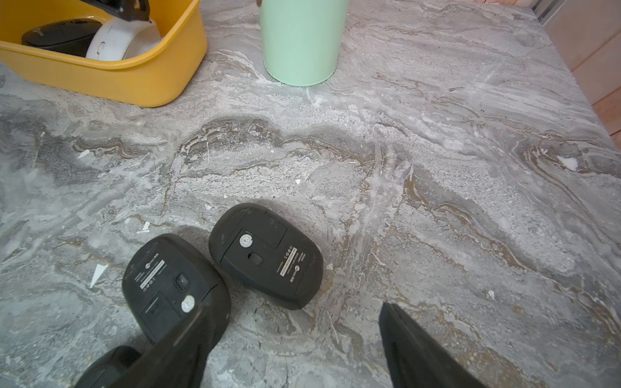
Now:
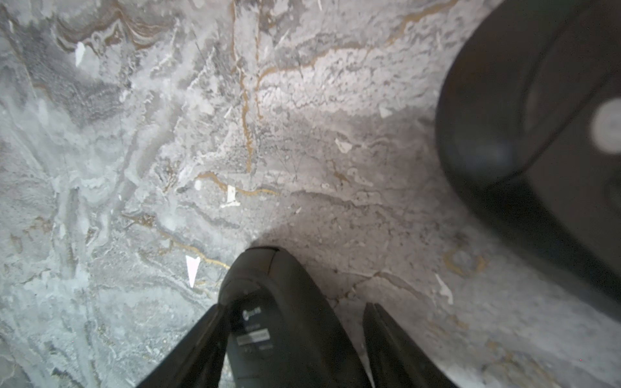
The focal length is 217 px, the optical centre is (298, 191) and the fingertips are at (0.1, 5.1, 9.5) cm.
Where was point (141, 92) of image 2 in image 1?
[113, 175]
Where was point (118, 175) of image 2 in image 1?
[71, 213]
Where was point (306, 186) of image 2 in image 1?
[187, 223]
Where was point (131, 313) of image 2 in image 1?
[11, 322]
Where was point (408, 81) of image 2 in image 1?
[234, 187]
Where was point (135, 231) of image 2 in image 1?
[62, 249]
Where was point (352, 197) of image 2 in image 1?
[207, 228]
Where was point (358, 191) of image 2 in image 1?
[210, 225]
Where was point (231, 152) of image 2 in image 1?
[154, 205]
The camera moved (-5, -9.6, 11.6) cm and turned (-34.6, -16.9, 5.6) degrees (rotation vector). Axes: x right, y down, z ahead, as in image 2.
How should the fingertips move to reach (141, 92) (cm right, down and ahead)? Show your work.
Match in image 1: (113, 175)
Lens distortion: small, but non-square pixels can throw off triangulation
Depth ≈ 11.8 cm
Right of the camera ≈ -8.5 cm
Down from the camera ≈ -5.0 cm
Offset = (right, down, depth) - fingertips = (-8.5, -5.0, 11.8) - (0.1, 5.1, 9.5) = (-8.6, -10.1, 2.3) cm
Would closing now pinch that exact spot? no
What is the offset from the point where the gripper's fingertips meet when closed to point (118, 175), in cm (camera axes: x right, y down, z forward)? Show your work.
Match in image 1: (71, 213)
Lens distortion: small
With the camera's turn undone = (71, 213) rotated by (34.6, 16.9, -5.6) degrees = (160, 100)
Disparity in y = 100 - 175 = -75 px
Pixels from centre = 100 - 191 = -91 px
Depth = (focal length · move down - pixels from centre · move ahead) / disparity = (217 · (-9.6) - (-91) · 11.6) / (-75) = (-2083.2 - (-1055.6)) / (-75) = -1027.6 / (-75) = 13.7 cm
Right of the camera = (x - centre x) · depth / focal length = (118 - 298) · 13.7 / 217 = -11.4 cm
Down from the camera = (y - centre y) · depth / focal length = (175 - 191) · 13.7 / 217 = -1.0 cm
Offset = (right, down, depth) - fingertips = (-11.4, -1.0, 13.7) - (0.1, 5.1, 9.5) = (-11.5, -6.1, 4.2) cm
Would closing now pinch that exact spot? no
